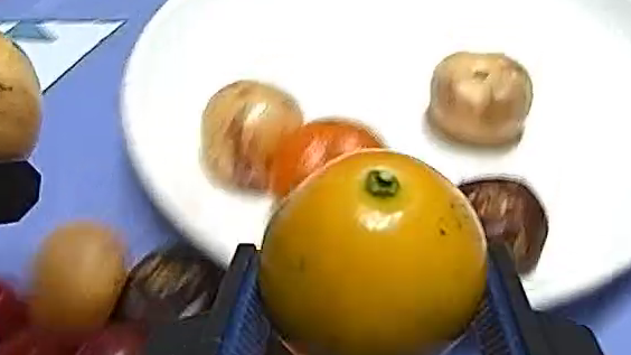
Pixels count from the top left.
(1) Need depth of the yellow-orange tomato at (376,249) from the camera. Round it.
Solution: Roughly 4 in
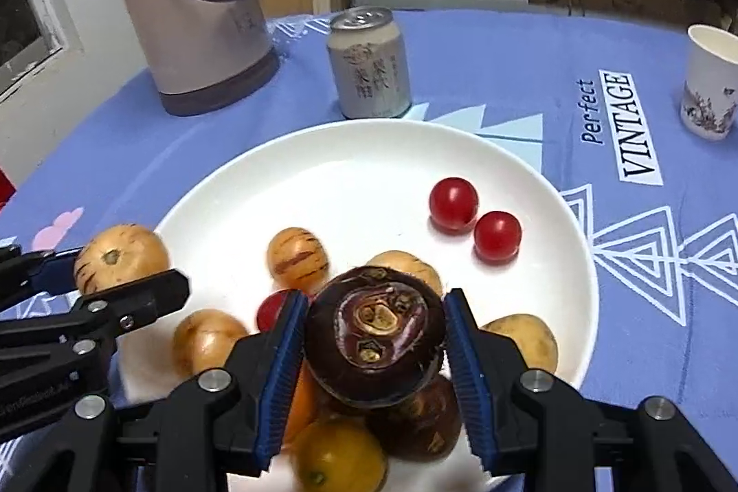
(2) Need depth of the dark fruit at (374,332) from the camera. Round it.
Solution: Roughly 4 in
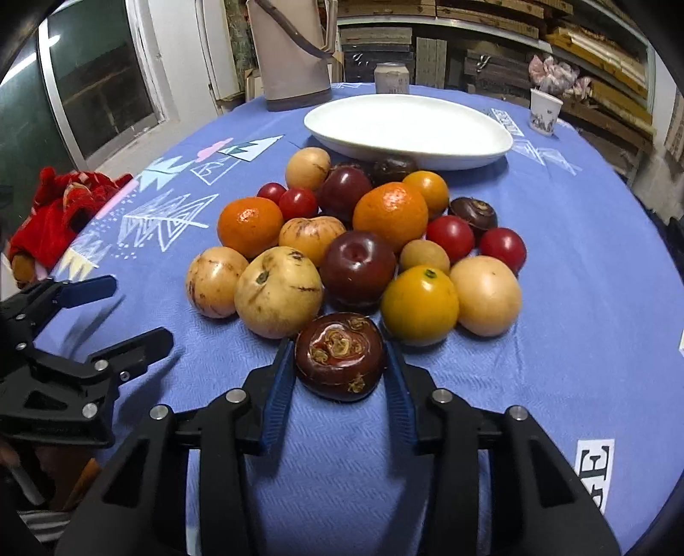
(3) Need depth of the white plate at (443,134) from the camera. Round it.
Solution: Roughly 11 in
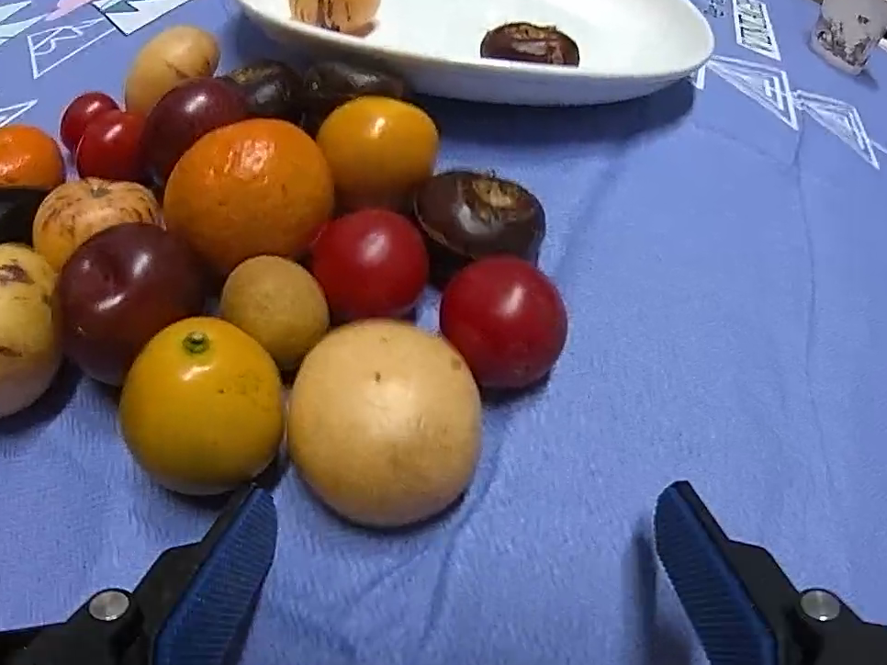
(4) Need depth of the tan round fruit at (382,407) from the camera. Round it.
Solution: Roughly 4 in
